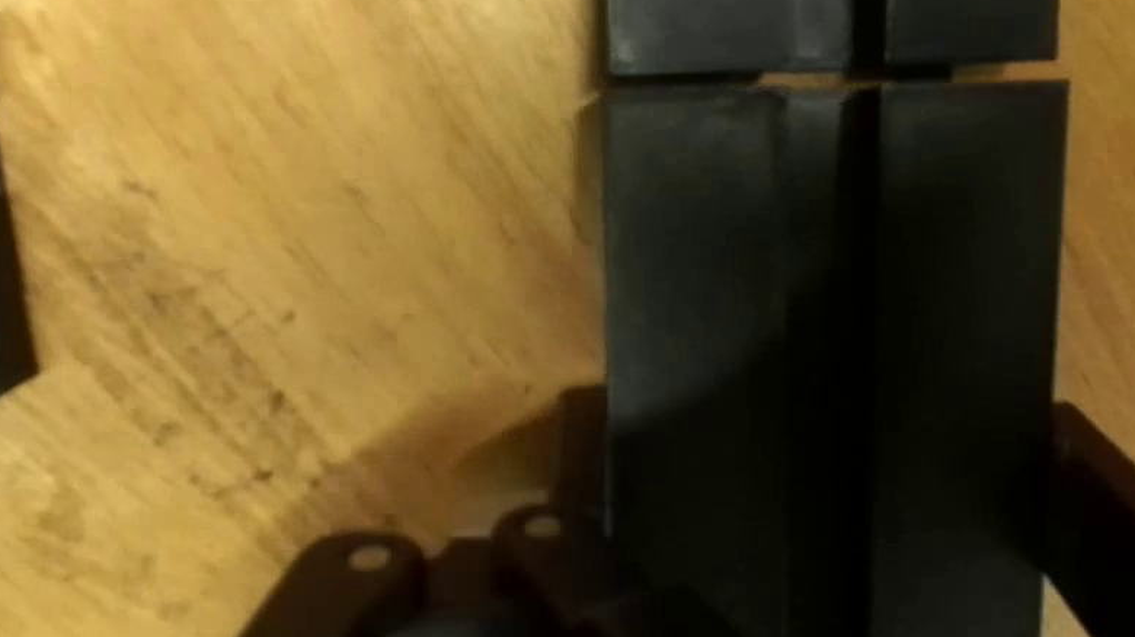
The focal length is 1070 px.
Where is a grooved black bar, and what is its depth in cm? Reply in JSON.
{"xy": [971, 149], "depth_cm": 14.4}
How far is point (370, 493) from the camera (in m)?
0.16
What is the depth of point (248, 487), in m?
0.16
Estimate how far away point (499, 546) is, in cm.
11.9
